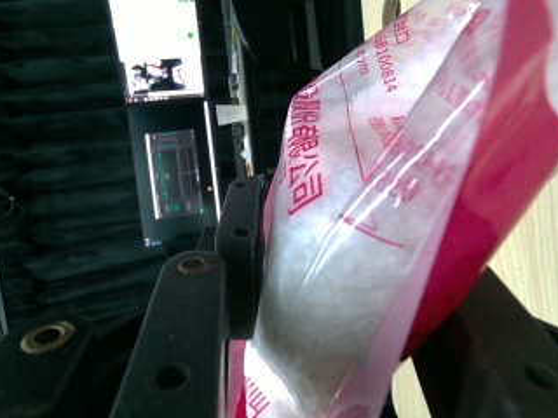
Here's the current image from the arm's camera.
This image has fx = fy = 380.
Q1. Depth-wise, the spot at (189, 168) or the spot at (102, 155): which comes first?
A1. The spot at (189, 168), I think.

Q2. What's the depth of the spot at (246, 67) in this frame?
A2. 1.22 metres, roughly.

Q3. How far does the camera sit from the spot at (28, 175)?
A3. The spot at (28, 175) sits about 2.18 metres away.

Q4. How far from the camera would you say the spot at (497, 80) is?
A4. About 0.05 metres from the camera.

